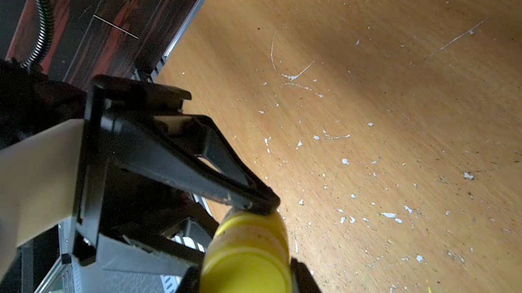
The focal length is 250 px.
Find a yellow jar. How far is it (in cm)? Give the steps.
Position in the image: (247, 288)
Opposite edges: (201, 269), (291, 273)
Apparent size = sqrt((291 - 201)^2 + (273 - 269)^2) = 90 px
Actual size: about 2.9 cm
Distance = focal length * actual size / apparent size = 250 * 2.9 / 90 = 8.1 cm
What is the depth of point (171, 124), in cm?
13.7
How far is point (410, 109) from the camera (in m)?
0.28
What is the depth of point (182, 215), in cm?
16.0
